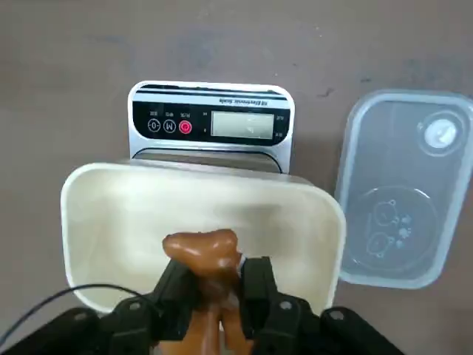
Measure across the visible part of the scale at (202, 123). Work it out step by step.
Actual size: about 14.6 cm
Opposite edges: (128, 116), (292, 130)
Apparent size = sqrt((292 - 128)^2 + (130 - 116)^2) = 165 px
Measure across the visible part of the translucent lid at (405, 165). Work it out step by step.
Actual size: about 19.4 cm
Opposite edges: (391, 286), (414, 91)
Apparent size = sqrt((414 - 391)^2 + (286 - 91)^2) = 196 px
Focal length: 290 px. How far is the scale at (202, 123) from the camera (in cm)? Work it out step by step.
Distance from the camera = focal length * actual size / apparent size = 290 * 14.6 / 165 = 25.7 cm
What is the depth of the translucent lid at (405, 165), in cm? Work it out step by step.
Distance from the camera = focal length * actual size / apparent size = 290 * 19.4 / 196 = 28.7 cm
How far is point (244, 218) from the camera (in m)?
0.239
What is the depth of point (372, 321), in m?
0.309
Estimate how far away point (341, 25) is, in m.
0.241
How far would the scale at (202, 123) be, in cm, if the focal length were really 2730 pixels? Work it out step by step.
Distance from the camera = focal length * actual size / apparent size = 2730 * 14.6 / 165 = 241.6 cm
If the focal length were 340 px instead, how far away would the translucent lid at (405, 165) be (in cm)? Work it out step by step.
Distance from the camera = focal length * actual size / apparent size = 340 * 19.4 / 196 = 33.7 cm
